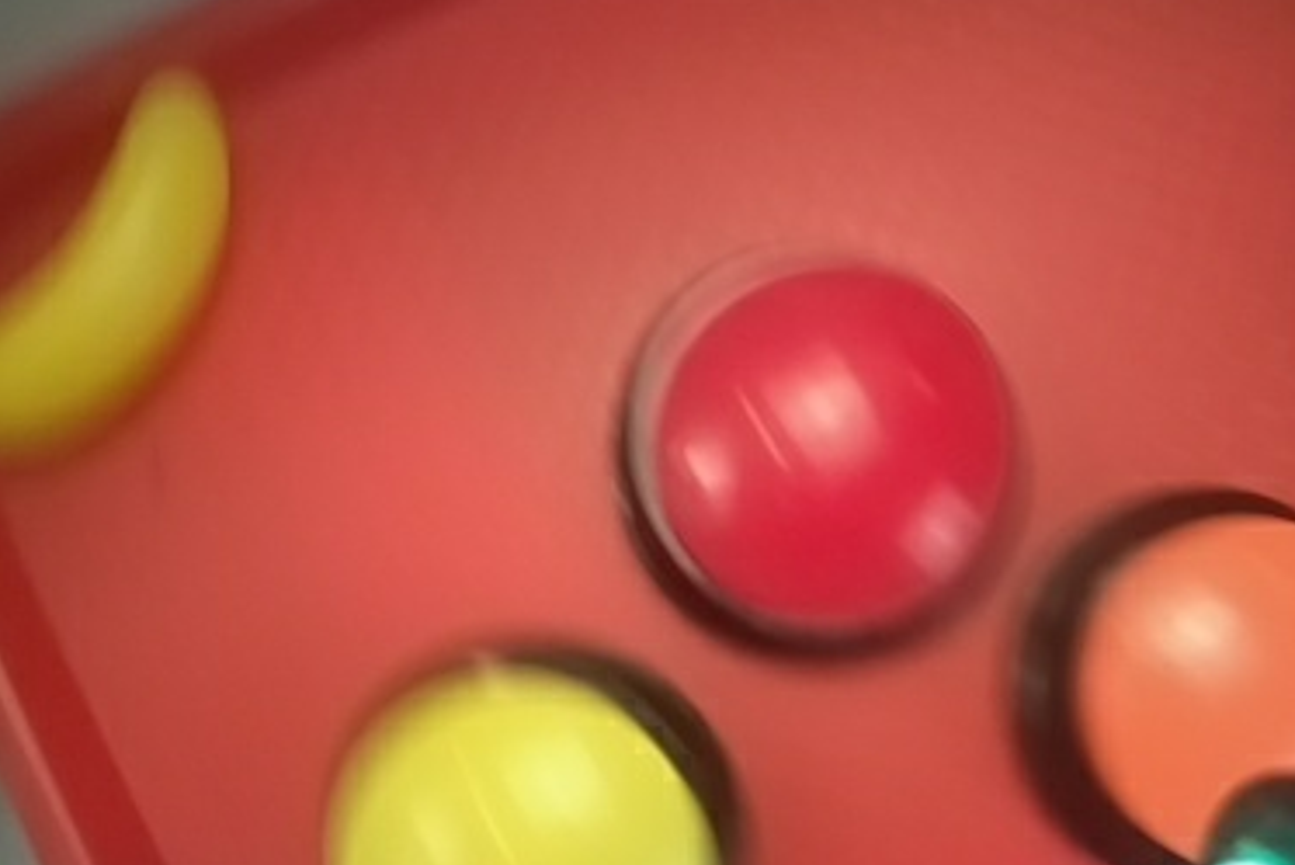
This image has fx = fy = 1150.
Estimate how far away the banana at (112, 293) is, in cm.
27.3
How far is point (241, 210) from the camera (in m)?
0.272
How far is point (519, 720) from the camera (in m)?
0.233
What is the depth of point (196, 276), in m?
0.264
